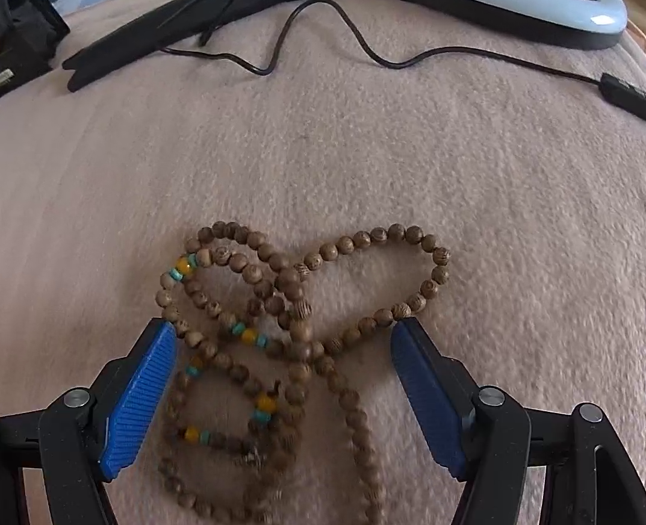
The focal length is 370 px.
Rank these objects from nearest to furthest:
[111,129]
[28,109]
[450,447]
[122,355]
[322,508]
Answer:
[450,447] → [322,508] → [122,355] → [111,129] → [28,109]

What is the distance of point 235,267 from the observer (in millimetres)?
120

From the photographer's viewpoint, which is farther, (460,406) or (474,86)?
(474,86)

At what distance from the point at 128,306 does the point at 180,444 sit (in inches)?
2.28

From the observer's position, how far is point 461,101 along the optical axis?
16.1cm

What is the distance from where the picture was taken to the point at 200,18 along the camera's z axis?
0.19 meters

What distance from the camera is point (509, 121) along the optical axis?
0.505 ft

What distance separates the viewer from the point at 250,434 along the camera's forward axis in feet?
0.35

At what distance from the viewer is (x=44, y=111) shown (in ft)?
0.63

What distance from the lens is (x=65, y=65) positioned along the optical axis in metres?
0.19

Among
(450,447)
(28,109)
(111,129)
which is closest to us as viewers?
(450,447)

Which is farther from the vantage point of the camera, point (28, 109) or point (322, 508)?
point (28, 109)

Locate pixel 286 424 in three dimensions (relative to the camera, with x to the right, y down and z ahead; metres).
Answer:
(-0.010, 0.050, 0.106)

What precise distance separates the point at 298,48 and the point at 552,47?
0.17 m

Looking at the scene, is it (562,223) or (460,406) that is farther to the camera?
(562,223)

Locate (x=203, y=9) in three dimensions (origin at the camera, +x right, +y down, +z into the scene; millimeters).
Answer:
(-75, -164, 192)

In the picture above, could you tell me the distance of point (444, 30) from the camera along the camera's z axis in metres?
0.18

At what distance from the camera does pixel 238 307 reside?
12.6 cm

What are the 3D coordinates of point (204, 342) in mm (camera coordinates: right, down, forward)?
(-39, 27, 117)

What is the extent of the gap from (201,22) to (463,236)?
0.675ft

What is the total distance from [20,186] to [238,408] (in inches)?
7.30

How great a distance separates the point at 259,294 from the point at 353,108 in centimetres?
9.9

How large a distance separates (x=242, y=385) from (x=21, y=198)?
0.562 feet
